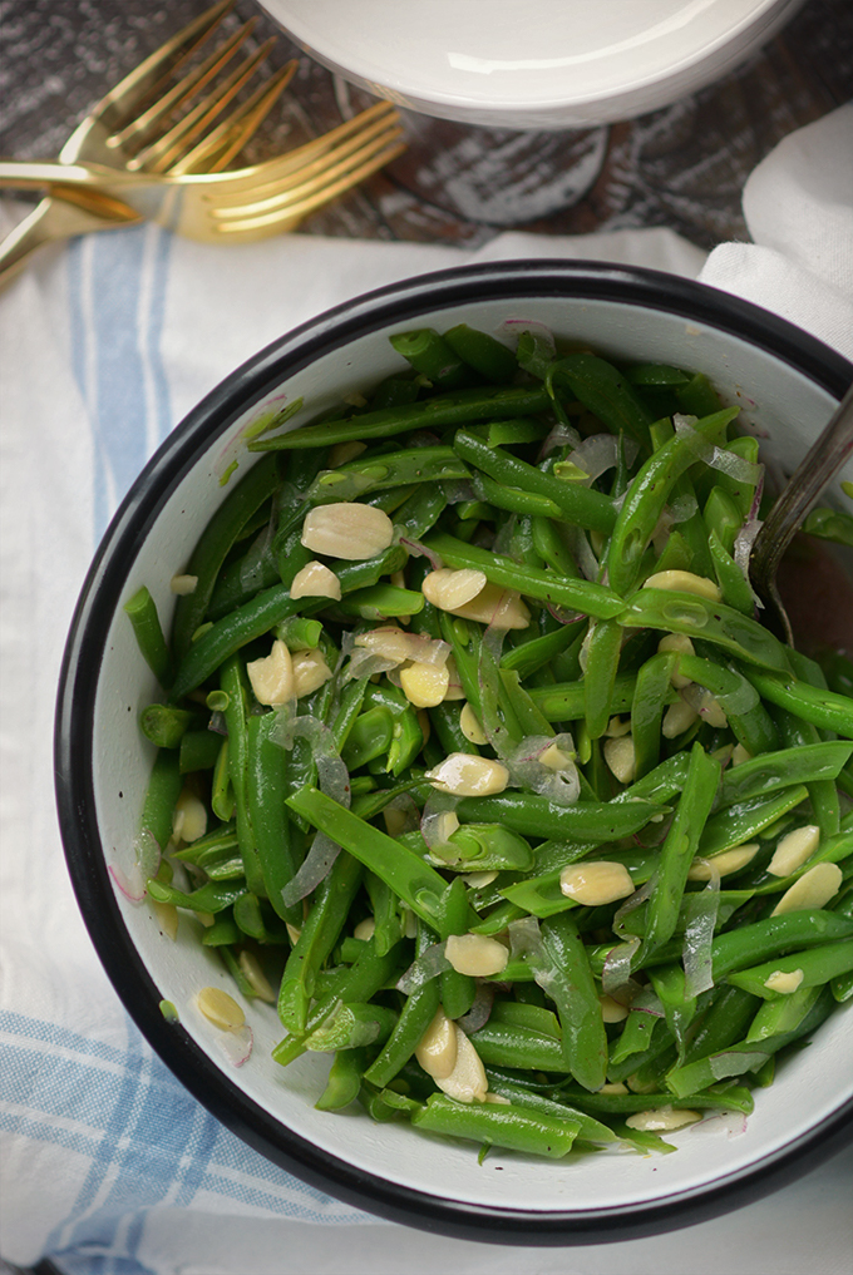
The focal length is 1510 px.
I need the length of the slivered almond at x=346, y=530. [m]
approx. 0.020 m

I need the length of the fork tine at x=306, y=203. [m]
approx. 0.053 m

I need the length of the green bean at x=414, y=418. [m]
approx. 0.067 m

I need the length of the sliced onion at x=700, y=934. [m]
approx. 0.029 m

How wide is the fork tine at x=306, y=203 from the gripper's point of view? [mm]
approx. 4 mm

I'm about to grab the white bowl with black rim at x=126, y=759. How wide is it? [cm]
approx. 19.9 cm

